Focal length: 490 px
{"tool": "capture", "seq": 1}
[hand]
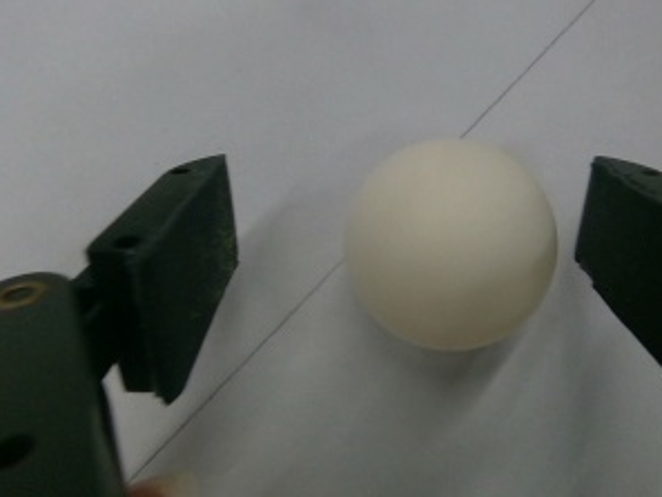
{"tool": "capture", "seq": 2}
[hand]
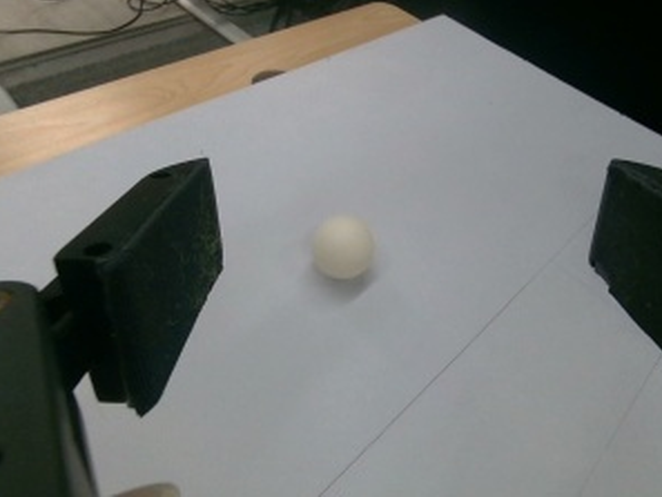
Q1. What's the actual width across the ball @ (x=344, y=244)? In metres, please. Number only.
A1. 0.039

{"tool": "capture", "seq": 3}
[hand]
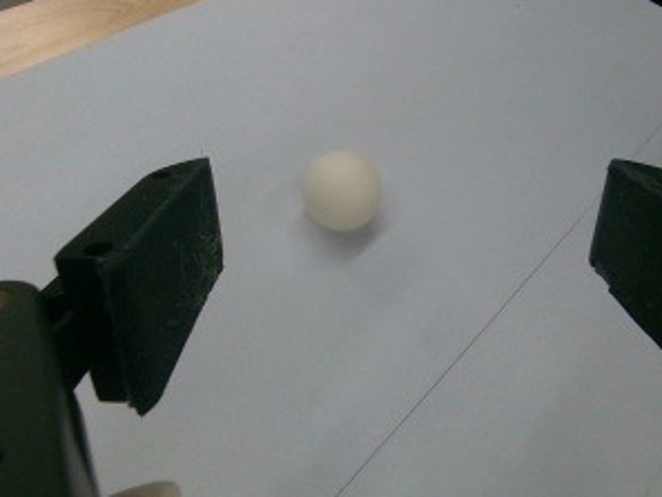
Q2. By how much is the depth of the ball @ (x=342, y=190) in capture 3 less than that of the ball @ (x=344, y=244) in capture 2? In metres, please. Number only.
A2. 0.067

